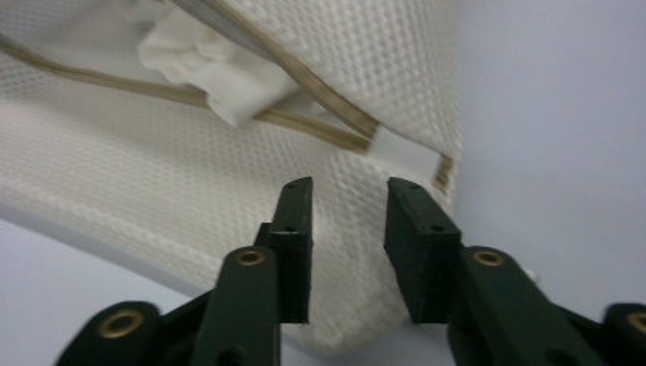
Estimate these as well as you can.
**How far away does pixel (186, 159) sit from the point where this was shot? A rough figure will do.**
Approximately 6 in

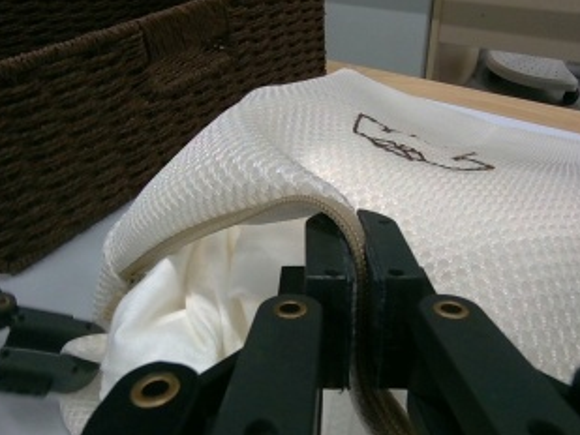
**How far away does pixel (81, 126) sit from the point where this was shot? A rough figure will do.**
Approximately 11 in

